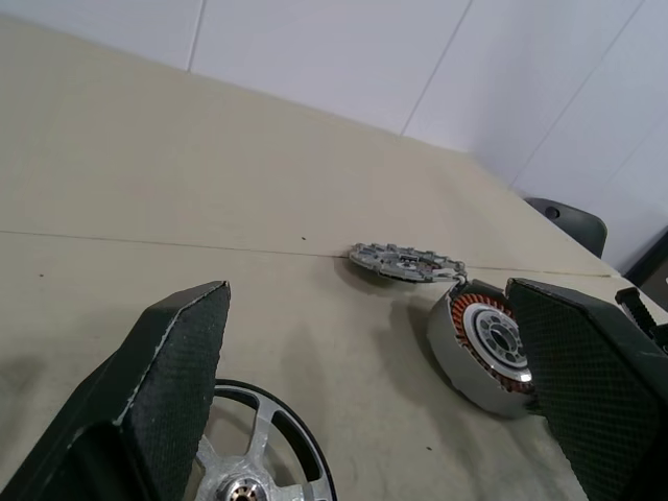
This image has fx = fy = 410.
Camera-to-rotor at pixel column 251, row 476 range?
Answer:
It's 14 centimetres away.
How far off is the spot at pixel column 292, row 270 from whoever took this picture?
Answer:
About 27 centimetres from the camera.
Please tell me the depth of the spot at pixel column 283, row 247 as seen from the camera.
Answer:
Around 29 centimetres.
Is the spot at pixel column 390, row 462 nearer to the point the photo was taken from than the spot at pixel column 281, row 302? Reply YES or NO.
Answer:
YES
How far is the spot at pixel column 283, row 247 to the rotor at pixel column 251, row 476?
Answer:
It's about 17 centimetres.
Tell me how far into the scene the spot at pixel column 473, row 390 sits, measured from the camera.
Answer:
I'd estimate 24 centimetres.
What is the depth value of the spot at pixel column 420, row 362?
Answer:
I'd say 25 centimetres.
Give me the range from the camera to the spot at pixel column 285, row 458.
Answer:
I'd say 17 centimetres.
